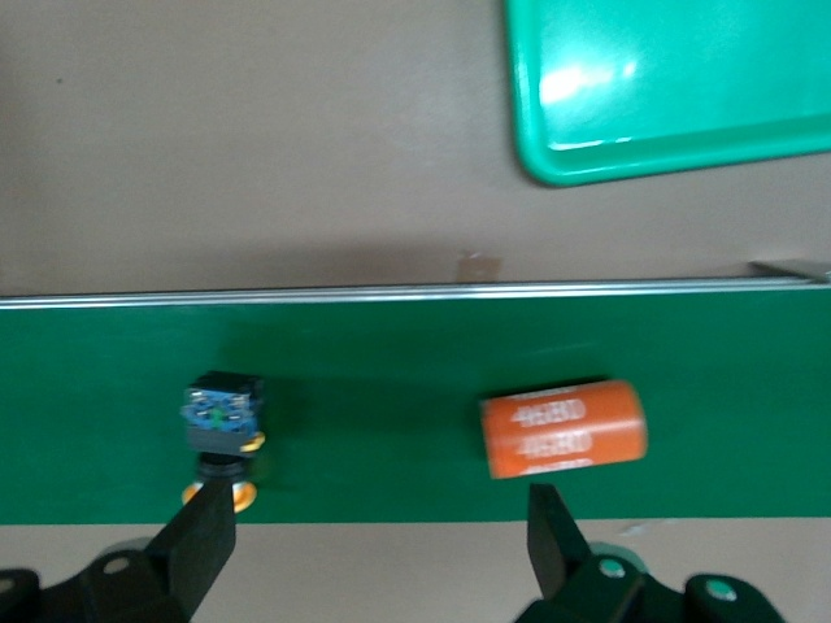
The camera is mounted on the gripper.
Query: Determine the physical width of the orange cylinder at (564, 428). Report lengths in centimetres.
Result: 4.4 cm
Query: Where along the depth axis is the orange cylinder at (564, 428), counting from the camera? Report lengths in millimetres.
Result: 271 mm
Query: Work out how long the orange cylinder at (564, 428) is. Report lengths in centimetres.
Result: 8.8 cm
